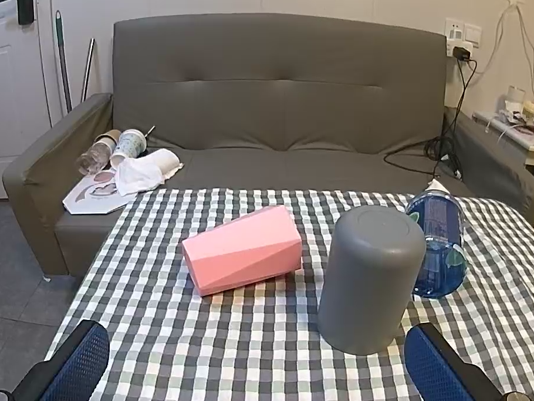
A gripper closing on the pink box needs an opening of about 57 mm.
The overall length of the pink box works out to 98 mm.
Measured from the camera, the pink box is 302 mm away.
